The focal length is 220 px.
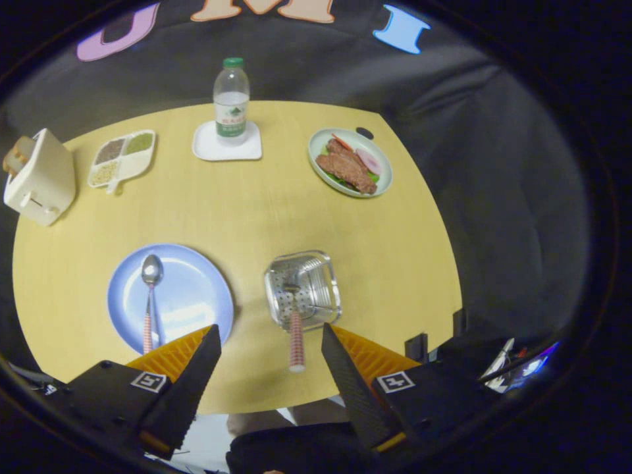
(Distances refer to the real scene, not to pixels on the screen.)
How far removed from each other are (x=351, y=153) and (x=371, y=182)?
0.107 meters

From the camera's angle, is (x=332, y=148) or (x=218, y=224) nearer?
(x=218, y=224)

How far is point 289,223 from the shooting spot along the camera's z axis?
37.3 cm

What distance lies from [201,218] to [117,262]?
0.177 meters

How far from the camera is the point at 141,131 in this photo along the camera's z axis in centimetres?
30.5

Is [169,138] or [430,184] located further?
[430,184]

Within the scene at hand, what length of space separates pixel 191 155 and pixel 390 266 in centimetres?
46.9

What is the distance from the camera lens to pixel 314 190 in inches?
16.35

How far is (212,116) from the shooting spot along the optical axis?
40.1 cm

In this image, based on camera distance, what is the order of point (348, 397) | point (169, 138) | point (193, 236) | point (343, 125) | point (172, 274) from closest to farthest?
point (348, 397) < point (172, 274) < point (193, 236) < point (169, 138) < point (343, 125)

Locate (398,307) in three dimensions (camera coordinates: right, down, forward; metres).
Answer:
(0.167, 0.153, 0.382)

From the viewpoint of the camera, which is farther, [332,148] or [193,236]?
[332,148]

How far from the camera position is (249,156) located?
15.21 inches

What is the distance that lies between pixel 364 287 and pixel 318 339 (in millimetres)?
132

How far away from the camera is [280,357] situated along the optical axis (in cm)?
28.4

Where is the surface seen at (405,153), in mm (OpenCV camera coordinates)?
(285, -291, 581)

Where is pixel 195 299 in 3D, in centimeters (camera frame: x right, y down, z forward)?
(-17.4, 10.7, 27.0)

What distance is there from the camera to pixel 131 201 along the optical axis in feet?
0.919

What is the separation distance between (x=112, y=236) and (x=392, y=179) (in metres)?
0.625

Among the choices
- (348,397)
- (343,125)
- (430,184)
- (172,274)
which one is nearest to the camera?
(348,397)

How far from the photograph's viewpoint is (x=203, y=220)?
1.057 feet

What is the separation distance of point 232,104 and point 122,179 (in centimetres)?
26.0

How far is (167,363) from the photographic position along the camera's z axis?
68 mm
